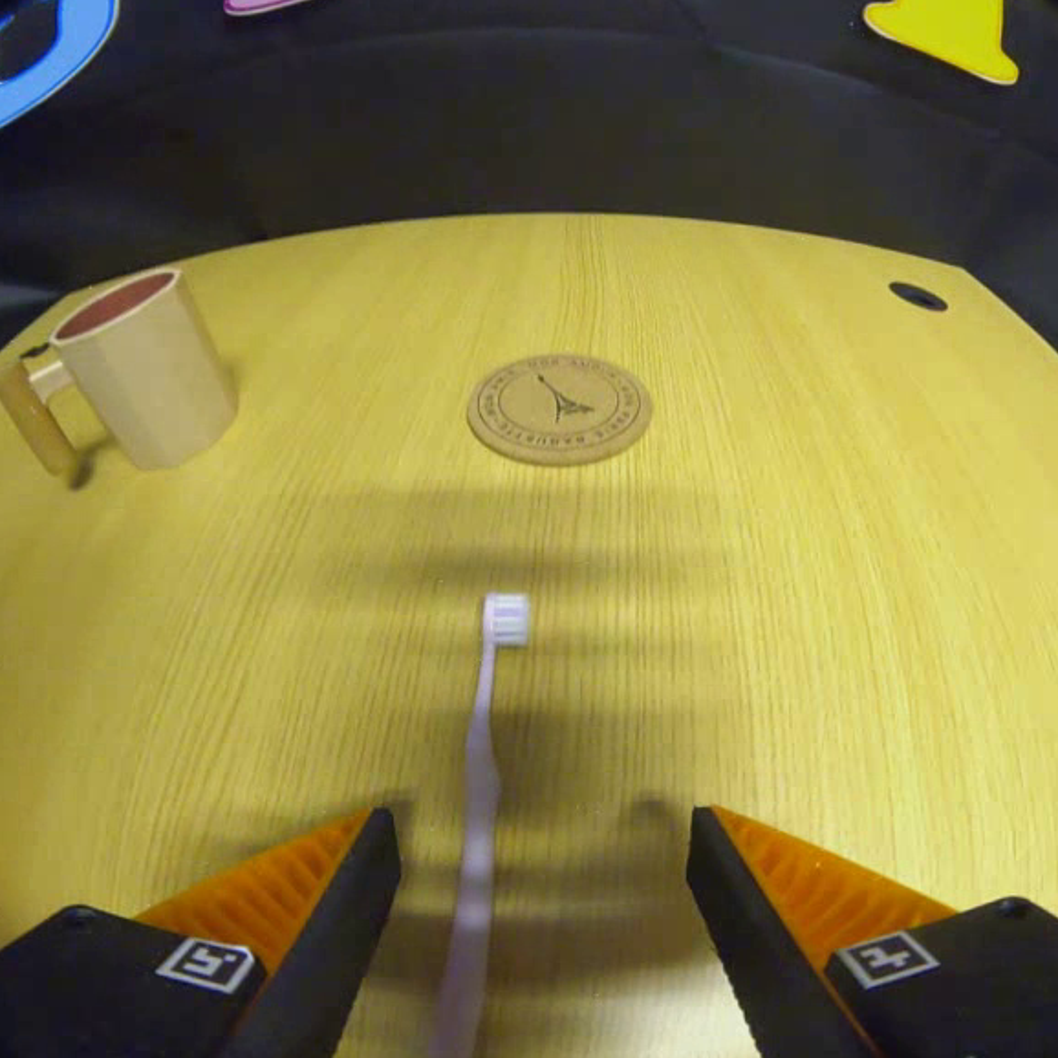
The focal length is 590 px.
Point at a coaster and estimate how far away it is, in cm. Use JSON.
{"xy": [559, 407], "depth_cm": 28.2}
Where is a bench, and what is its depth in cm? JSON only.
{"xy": [903, 626], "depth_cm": 20.1}
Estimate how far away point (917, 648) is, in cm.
19.5
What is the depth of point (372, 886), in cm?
12.0
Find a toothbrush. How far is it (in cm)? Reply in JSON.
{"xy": [480, 808], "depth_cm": 17.5}
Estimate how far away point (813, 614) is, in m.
0.209
